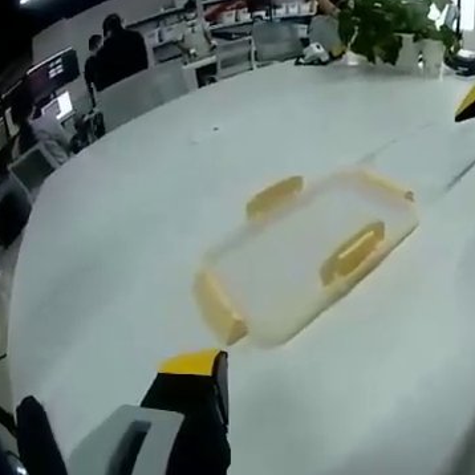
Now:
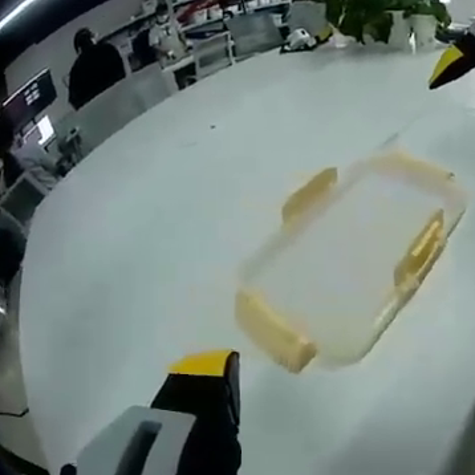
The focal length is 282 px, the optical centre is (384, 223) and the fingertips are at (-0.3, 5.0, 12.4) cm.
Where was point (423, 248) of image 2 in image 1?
[352, 254]
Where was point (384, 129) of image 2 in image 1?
[368, 147]
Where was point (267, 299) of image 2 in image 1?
[220, 280]
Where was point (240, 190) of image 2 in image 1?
[224, 188]
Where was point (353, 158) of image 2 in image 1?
[330, 171]
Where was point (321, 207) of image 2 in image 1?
[286, 210]
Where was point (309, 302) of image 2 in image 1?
[253, 289]
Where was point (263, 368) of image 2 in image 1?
[205, 338]
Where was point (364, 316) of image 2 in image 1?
[295, 307]
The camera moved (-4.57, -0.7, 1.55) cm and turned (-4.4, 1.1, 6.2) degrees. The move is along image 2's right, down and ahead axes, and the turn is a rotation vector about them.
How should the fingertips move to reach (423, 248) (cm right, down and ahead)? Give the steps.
Match in image 1: (352, 254)
Lens distortion: small
With the camera's turn undone = (352, 254) rotated by (4.4, -1.1, -6.2) degrees = (349, 236)
Disparity in x = 349 − 423 = -74 px
Pixels from centre = 349 − 384 = -35 px
Depth = (focal length × move right − pixels from centre × move ahead) / disparity = (282 × (-4.57) − (-35) × 1.55) / (-74) = (-1288.74 − (-54.25)) / (-74) = -1234.49 / (-74) = 16.7 cm
Right of the camera = (x − centre x) × depth / focal length = (423 − 384) × 16.7 / 282 = 2.3 cm
Down from the camera = (y − centre y) × depth / focal length = (248 − 223) × 16.7 / 282 = 1.5 cm
Offset = (right, down, depth) − fingertips = (2.3, 1.5, 16.7) − (-0.3, 5.0, 12.4) = (2.6, -3.5, 4.3) cm
Between the fingers? no
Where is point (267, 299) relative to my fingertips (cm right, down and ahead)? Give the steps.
Match in image 1: (220, 280)
Lens distortion: too large to triangulate
Estimated depth ≈ 17.4 cm
Right of the camera ≈ -7.9 cm
Down from the camera ≈ 5.1 cm
Offset = (right, down, depth) − fingertips = (-7.9, 5.1, 17.4) − (-0.3, 5.0, 12.4) = (-7.6, 0.1, 5.0) cm
Between the fingers? no
